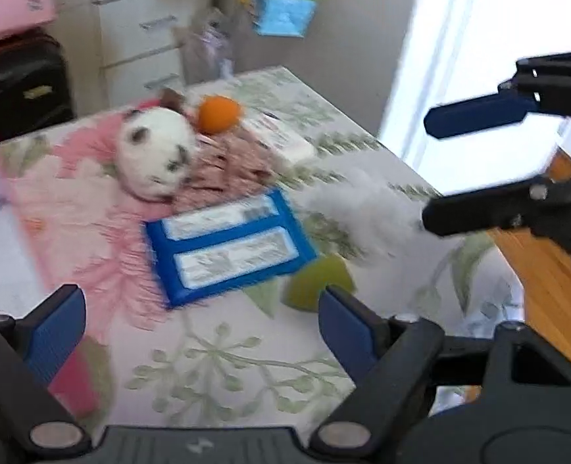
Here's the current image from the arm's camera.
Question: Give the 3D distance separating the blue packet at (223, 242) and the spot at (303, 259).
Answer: 6.5 cm

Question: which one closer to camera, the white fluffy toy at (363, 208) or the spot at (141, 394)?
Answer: The spot at (141, 394)

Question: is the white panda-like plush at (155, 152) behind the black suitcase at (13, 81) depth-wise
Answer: No

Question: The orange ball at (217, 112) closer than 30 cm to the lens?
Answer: No

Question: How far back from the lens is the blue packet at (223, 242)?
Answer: 39.0 cm

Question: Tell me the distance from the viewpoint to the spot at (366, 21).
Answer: 85.1 cm

